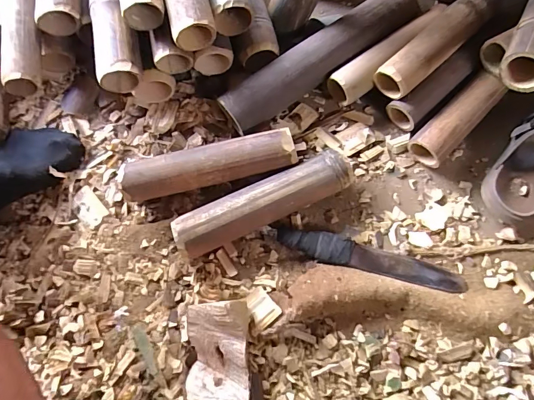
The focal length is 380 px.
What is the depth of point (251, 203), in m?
0.495
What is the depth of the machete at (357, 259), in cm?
51.2
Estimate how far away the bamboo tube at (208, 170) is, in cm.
54.1
